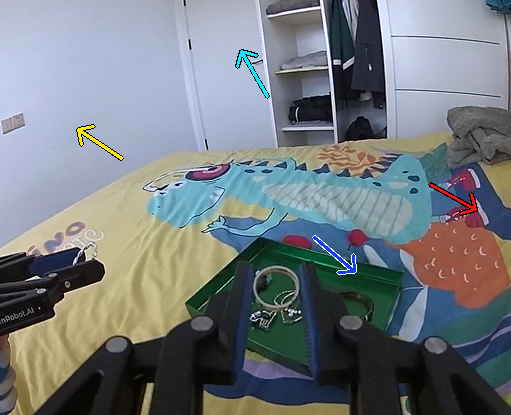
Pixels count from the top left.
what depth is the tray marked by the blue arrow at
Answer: Roughly 0.48 metres.
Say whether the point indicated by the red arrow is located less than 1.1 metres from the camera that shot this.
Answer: Yes.
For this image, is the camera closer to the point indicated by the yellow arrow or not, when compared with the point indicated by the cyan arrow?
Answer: Yes.
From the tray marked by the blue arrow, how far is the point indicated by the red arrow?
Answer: Roughly 0.32 metres.
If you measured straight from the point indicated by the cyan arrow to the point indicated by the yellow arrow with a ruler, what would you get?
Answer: Roughly 1.46 metres.
